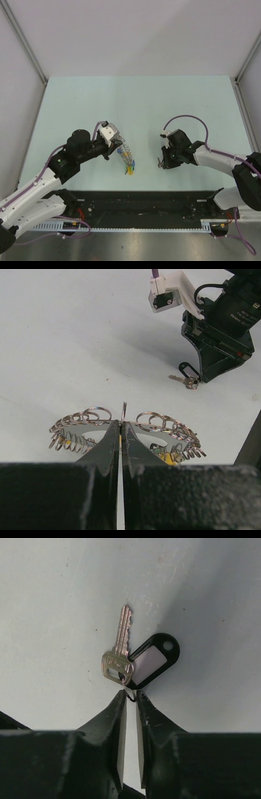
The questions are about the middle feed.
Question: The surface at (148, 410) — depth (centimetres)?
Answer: Around 36.8cm.

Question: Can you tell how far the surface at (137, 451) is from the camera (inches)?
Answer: I'd estimate 3.6in.

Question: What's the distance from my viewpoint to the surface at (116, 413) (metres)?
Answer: It's roughly 0.368m from the lens.

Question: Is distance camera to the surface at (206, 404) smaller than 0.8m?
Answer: yes

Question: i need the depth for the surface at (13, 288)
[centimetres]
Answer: It's about 49.6cm away.

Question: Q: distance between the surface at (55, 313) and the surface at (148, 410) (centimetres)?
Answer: Looks like 30.3cm.

